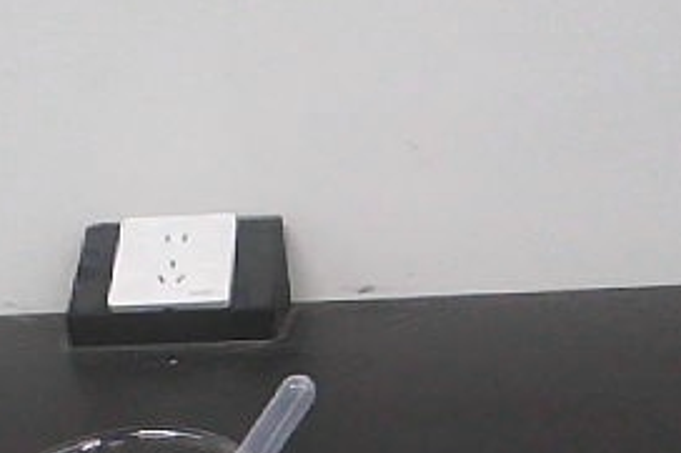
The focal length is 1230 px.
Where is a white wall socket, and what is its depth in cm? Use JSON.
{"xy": [168, 264], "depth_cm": 86.0}
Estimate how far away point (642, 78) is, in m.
0.84
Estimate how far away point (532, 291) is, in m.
0.90
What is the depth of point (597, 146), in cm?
86.0
